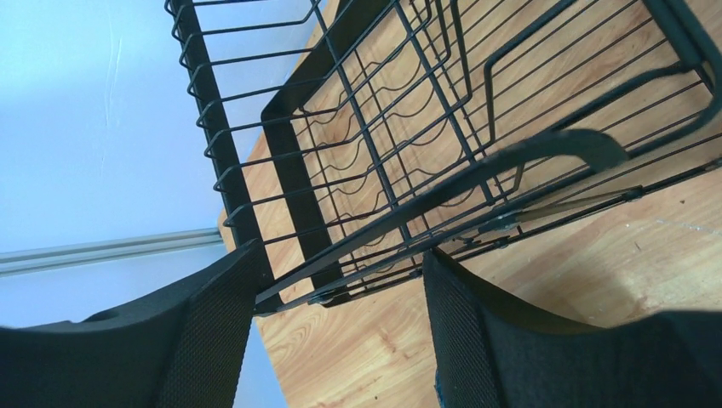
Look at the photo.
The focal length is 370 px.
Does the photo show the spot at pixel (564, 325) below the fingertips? Yes.
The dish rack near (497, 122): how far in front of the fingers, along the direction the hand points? 7.9 in.
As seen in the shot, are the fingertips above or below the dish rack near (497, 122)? Below.
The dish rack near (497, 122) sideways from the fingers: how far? Right: 5.4 in.
